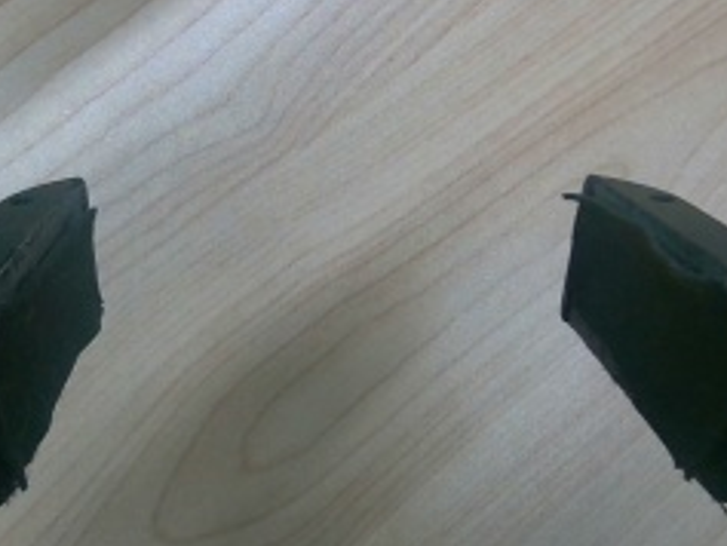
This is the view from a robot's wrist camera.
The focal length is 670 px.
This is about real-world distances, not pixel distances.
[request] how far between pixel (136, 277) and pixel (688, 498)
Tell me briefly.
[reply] Roughly 121 millimeters in a straight line.
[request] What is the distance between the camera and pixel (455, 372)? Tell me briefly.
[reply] It's about 142 millimeters away.
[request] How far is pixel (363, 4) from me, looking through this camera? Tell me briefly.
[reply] Somewhere near 151 millimeters.
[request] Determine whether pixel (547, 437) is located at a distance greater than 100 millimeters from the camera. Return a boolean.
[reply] true
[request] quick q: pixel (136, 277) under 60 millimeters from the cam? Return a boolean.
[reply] false
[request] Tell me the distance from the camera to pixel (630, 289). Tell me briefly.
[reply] It's about 93 millimeters away.
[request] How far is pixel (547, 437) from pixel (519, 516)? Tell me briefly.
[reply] That's roughly 17 millimeters.
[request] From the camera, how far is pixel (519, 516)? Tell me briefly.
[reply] 139 millimeters.
